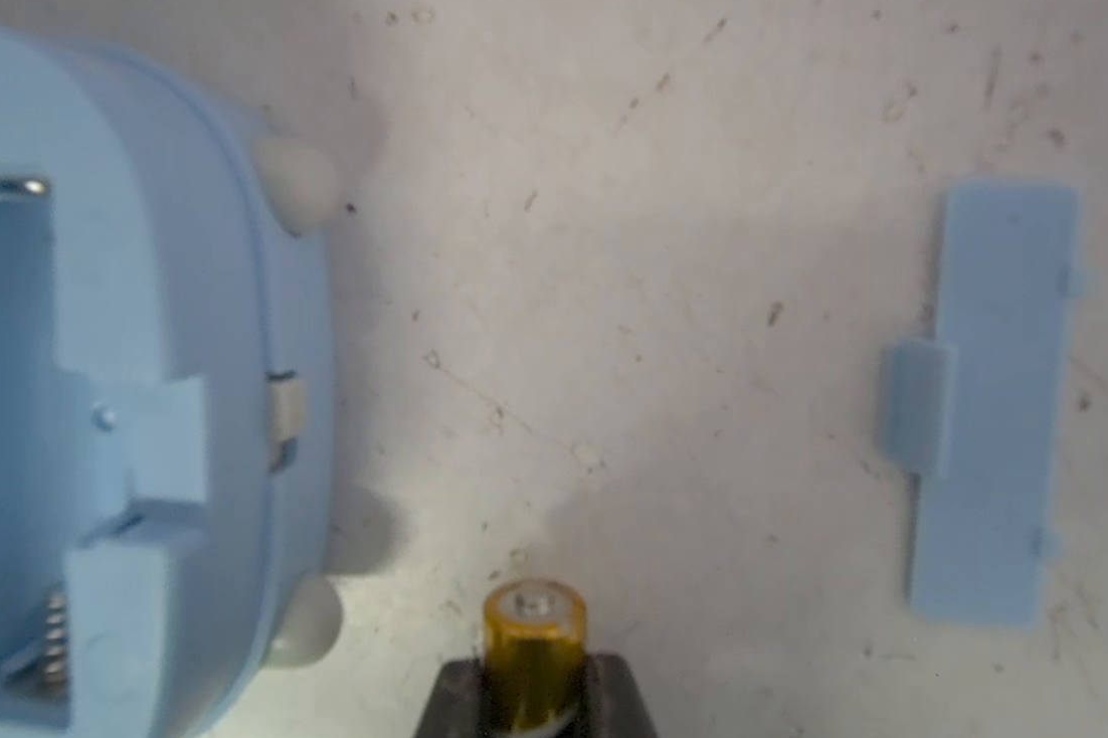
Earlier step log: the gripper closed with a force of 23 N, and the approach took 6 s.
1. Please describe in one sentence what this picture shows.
A dark gripper holds a gold-coloured battery above a scuffed pale surface, with a light blue device with an open compartment on the left and a separate light blue cover on the right.
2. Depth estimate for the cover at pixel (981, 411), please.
0.094m
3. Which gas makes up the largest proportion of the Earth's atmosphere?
Nitrogen
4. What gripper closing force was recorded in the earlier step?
23 N
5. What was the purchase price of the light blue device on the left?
The price cannot be determined from the photo.
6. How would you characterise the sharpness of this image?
Somewhat soft and blurry.
